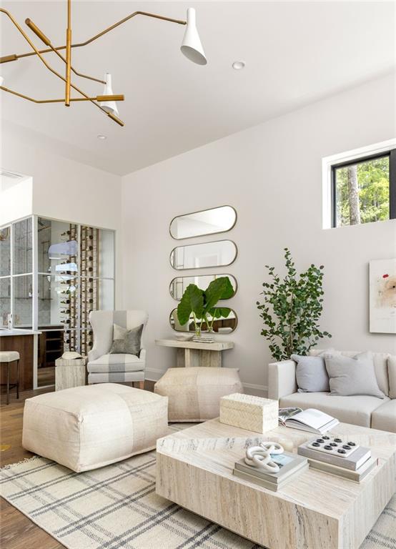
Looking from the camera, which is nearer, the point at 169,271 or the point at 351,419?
the point at 351,419

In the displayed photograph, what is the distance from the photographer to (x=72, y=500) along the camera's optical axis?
2043 mm

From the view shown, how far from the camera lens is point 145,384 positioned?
5.05m

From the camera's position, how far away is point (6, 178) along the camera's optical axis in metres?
5.13

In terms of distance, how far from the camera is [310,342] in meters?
3.78

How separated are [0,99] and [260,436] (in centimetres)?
390

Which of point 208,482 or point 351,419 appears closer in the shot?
point 208,482

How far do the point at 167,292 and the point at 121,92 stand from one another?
255 cm

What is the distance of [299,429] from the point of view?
216 centimetres

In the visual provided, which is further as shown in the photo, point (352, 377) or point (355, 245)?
point (355, 245)

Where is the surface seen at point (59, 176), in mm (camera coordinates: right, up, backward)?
(-1853, 1307, -5230)

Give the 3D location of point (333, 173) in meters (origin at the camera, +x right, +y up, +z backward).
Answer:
(1.38, 1.03, -3.97)

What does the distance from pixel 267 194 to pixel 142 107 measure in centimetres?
160

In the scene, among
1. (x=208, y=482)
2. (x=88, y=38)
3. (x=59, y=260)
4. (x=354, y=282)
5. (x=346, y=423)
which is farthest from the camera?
(x=59, y=260)

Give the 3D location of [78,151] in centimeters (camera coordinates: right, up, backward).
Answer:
(-156, 161, -511)

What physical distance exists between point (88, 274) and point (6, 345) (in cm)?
145

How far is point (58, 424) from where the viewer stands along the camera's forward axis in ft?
7.75

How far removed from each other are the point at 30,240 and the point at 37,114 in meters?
1.59

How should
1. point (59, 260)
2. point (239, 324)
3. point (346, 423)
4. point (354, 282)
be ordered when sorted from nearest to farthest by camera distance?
point (346, 423) → point (354, 282) → point (239, 324) → point (59, 260)

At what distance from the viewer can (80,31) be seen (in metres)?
2.92

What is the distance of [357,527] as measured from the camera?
1.46 metres

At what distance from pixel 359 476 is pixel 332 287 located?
7.58 feet

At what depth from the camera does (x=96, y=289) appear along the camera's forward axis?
568cm
